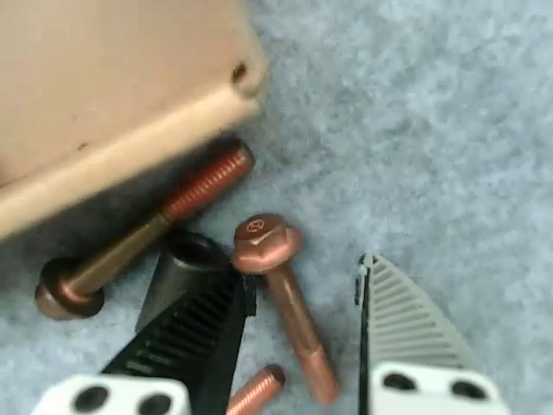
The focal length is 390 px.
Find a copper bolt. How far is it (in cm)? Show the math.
Position in the image: (67, 293)
Opposite edges: (40, 309), (251, 169)
Apparent size = √((251 − 40)² + (309 − 169)²) = 253 px
Real size ≈ 7.5 cm
Depth = focal length × real size ÷ apparent size = 390 × 7.5 ÷ 253 = 11.6 cm
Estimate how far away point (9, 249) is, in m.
0.124
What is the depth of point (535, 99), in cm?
10.2
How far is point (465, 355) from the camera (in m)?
0.074
